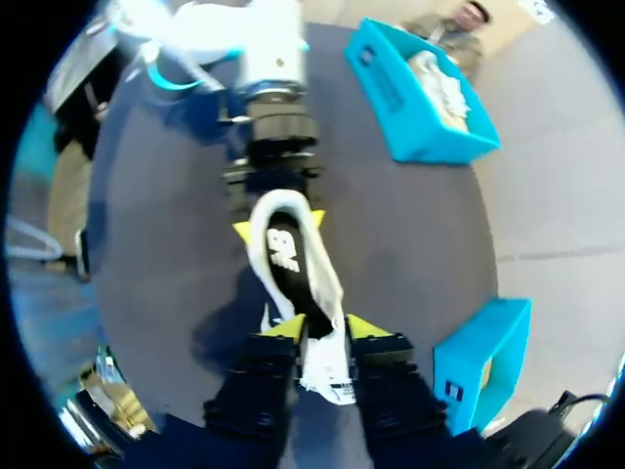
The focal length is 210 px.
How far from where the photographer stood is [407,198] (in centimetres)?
37.9

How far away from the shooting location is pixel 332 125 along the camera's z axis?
1.142ft

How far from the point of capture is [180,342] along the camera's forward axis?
0.232 metres

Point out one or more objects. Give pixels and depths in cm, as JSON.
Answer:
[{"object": "black insole", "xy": [288, 258], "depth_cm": 26.0}, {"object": "raised tongue", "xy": [331, 364], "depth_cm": 23.7}]

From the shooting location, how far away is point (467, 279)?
41.7 centimetres

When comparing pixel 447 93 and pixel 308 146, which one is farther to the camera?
pixel 447 93

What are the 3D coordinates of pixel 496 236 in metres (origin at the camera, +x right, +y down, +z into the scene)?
(0.517, -0.010, 0.467)

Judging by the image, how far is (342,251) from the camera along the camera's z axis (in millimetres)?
327

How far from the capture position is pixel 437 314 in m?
0.376

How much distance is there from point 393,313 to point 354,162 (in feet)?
0.923

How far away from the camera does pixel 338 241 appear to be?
1.070 feet

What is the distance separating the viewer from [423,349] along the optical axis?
35.8 cm

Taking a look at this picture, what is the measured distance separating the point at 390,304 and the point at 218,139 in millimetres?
416

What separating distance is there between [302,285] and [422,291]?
0.251 meters

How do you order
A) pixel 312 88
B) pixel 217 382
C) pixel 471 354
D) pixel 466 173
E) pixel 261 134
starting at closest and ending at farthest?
pixel 261 134 < pixel 217 382 < pixel 471 354 < pixel 312 88 < pixel 466 173

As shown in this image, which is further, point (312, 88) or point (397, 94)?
point (312, 88)

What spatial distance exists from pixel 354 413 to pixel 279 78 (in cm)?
55.6

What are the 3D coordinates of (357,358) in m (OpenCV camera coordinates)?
(0.014, 0.051, 0.078)
